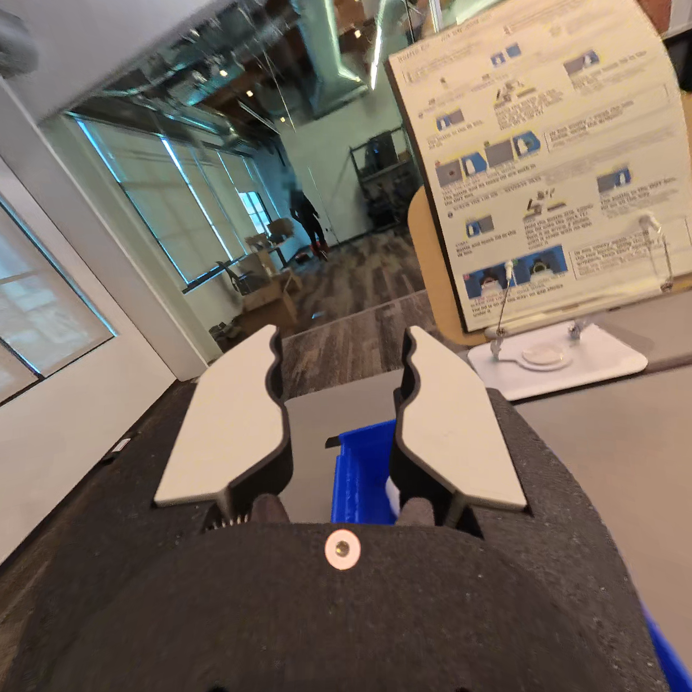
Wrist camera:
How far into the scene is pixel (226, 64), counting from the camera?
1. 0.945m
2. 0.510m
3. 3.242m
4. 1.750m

3. 3.242m

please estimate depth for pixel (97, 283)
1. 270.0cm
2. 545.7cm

1. 270.0cm

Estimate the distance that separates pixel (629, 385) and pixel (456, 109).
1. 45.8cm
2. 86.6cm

1. 45.8cm

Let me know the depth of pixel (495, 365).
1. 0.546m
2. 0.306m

1. 0.546m

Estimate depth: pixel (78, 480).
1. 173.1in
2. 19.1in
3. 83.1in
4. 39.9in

3. 83.1in

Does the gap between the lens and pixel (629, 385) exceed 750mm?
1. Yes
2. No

2. No

